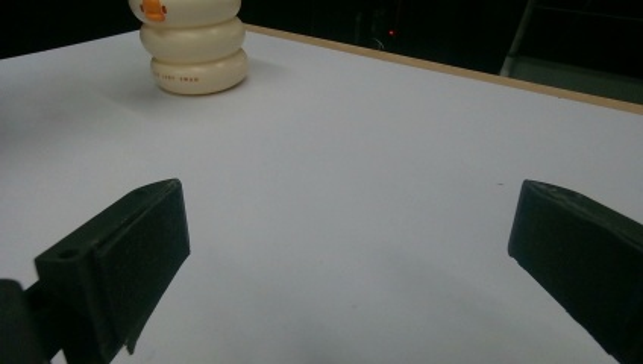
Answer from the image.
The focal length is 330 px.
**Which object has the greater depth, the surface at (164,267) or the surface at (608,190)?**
The surface at (608,190)

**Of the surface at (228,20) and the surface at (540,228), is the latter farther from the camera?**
No

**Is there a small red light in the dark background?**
Yes, near the top.

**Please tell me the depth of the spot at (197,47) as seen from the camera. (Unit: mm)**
306 millimetres

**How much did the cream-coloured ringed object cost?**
I can't tell its price from the photo.

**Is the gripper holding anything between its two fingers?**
No, there is nothing between the fingers.

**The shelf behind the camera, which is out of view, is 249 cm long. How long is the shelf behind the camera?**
249 cm

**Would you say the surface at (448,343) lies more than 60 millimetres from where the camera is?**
Yes

